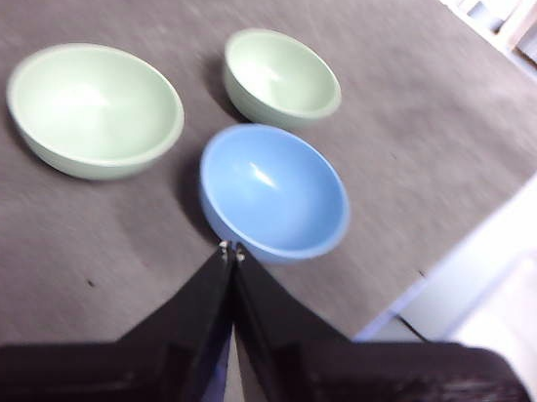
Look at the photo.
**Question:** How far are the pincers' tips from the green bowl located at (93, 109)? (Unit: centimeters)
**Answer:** The gap is 33.3 centimeters.

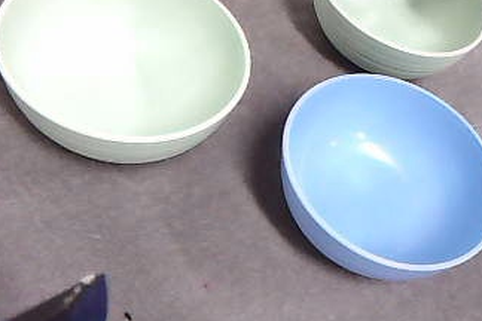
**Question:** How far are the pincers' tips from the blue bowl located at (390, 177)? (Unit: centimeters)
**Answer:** The gap is 32.0 centimeters.

